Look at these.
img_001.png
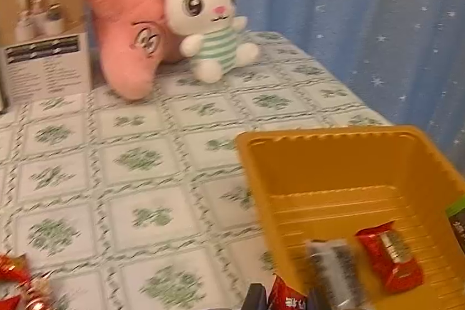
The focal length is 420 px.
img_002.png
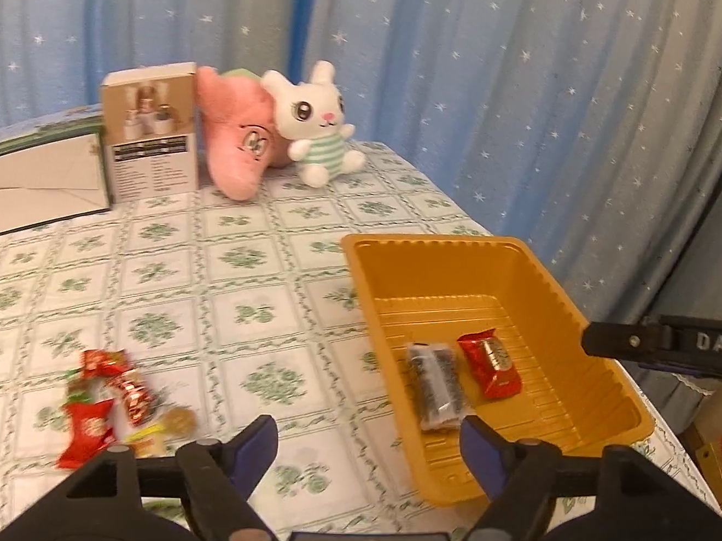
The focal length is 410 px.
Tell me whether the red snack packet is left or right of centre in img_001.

Right.

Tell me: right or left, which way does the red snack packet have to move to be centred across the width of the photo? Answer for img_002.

Left.

